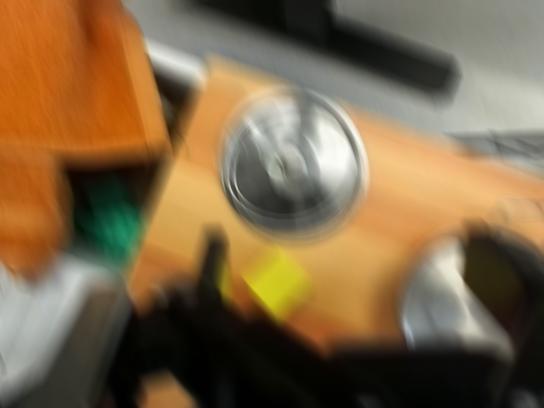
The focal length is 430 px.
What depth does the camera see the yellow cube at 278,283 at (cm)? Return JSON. {"value_cm": 29}
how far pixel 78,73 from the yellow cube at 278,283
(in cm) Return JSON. {"value_cm": 20}
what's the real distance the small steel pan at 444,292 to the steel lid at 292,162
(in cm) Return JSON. {"value_cm": 14}
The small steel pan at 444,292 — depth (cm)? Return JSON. {"value_cm": 31}
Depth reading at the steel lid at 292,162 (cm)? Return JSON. {"value_cm": 31}
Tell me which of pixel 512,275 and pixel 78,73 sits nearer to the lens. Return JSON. {"value": "pixel 512,275"}
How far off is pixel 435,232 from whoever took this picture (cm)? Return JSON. {"value_cm": 31}
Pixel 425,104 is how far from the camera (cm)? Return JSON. {"value_cm": 89}
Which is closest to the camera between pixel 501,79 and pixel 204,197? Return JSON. {"value": "pixel 204,197"}
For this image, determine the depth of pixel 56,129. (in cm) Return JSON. {"value_cm": 29}
